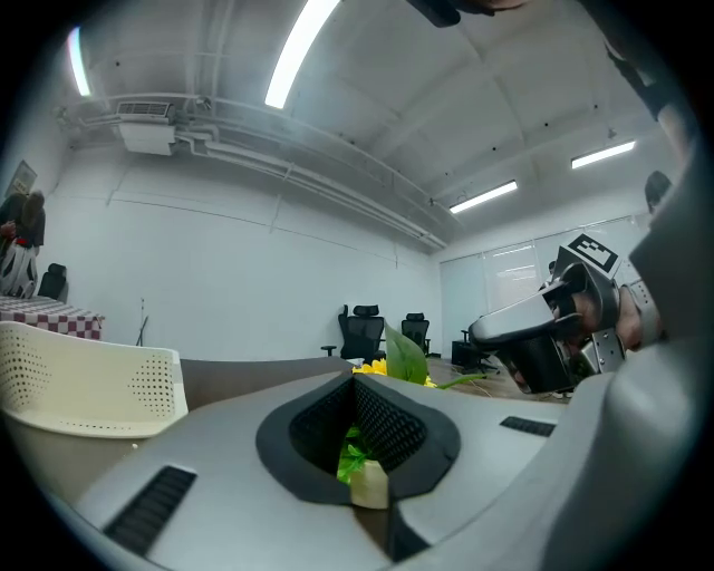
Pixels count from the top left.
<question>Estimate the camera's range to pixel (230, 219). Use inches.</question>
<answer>70.6</answer>
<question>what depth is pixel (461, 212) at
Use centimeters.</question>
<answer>354.6</answer>
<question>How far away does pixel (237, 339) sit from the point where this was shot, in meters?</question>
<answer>1.690</answer>
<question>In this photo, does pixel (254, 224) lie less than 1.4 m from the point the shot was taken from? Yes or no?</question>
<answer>No</answer>
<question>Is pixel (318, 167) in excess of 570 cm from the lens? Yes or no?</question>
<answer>No</answer>
